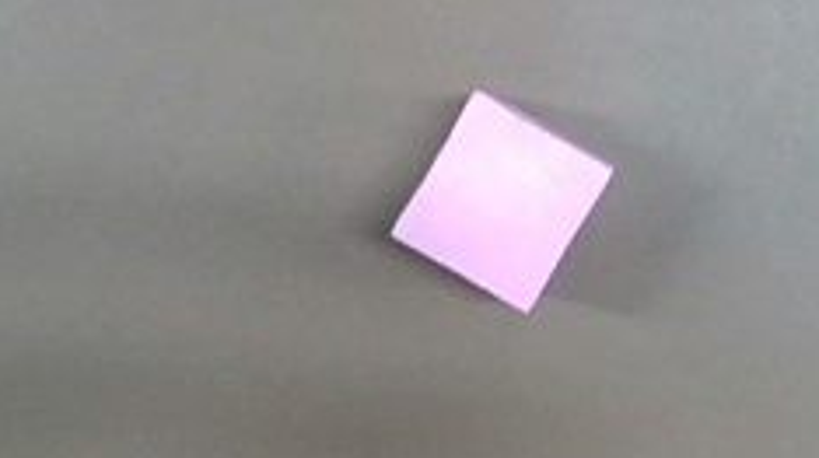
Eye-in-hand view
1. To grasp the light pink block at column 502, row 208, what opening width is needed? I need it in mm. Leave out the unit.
56
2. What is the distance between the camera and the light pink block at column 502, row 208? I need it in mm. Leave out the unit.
499
